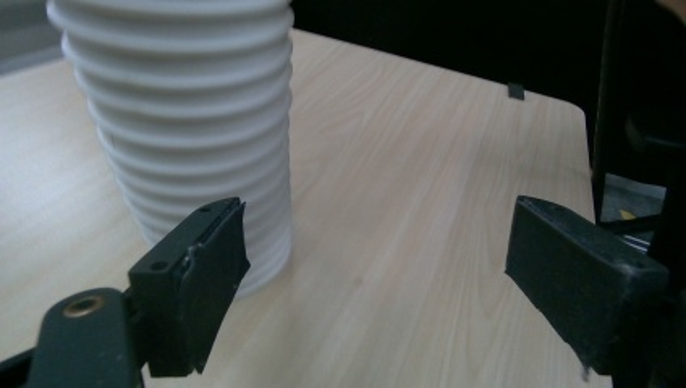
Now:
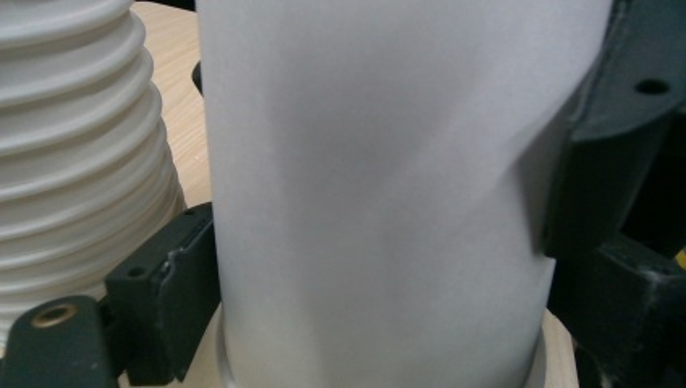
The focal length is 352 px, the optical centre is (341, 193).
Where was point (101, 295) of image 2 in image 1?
hidden
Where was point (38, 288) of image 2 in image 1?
hidden
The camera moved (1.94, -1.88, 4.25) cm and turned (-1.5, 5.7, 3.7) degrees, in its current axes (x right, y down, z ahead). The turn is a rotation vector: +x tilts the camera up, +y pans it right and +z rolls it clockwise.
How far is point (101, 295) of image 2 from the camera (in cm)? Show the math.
In image 1: hidden, so can't triangulate
Depth ~ 10.9 cm
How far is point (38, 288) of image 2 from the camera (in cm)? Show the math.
In image 1: hidden, so can't triangulate
Depth ~ 10.7 cm
